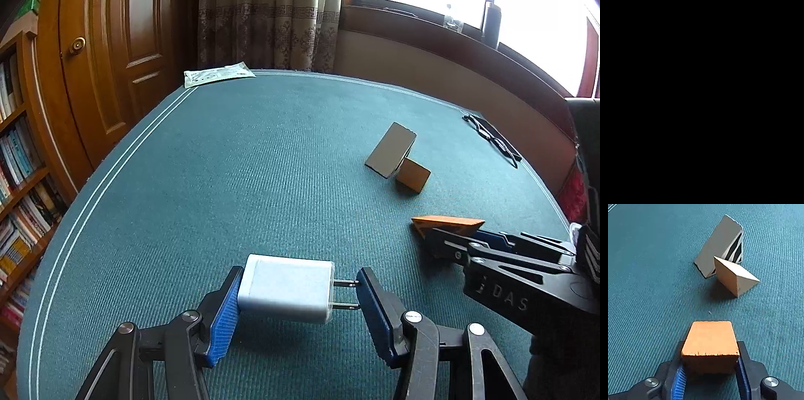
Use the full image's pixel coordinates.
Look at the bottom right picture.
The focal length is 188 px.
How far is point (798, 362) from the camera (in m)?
0.117
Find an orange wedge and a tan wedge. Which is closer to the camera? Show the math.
Orange wedge: at (710, 339), depth ~ 10.8 cm
Tan wedge: at (735, 277), depth ~ 14.0 cm
Comparison: 10.8 < 14.0
Closer to the camera: orange wedge
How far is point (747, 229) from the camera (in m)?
0.217
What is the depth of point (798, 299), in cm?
14.8
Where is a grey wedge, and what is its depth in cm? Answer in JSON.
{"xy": [720, 245], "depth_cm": 16.6}
